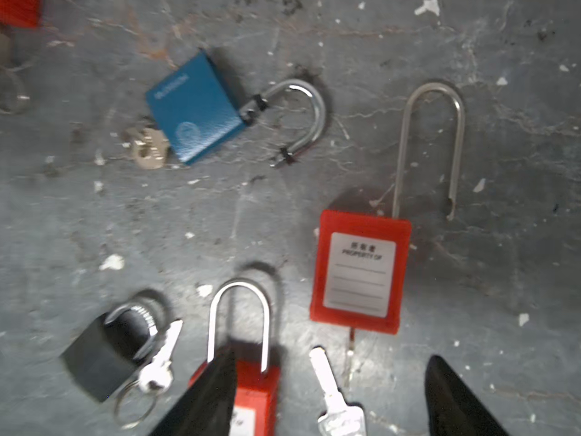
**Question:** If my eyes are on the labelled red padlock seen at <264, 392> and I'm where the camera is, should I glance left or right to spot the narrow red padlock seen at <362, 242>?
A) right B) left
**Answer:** A

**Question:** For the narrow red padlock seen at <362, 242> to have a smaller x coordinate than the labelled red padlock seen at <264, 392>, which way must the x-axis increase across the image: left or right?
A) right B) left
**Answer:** B

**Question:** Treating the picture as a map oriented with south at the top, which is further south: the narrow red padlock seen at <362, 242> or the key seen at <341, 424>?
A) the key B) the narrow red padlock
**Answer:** B

